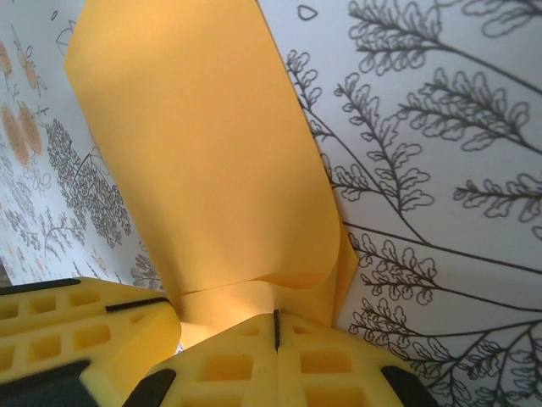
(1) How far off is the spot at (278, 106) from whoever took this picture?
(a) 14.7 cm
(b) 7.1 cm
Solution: b
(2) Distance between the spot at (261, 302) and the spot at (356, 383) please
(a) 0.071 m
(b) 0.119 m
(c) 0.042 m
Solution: c
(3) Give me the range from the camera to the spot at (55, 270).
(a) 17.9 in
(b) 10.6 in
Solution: b
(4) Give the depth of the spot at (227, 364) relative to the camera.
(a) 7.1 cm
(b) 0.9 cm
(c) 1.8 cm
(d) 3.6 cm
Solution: a
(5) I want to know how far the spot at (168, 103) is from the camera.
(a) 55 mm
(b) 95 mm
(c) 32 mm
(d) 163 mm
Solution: b
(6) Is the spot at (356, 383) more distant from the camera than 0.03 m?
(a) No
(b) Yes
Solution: b
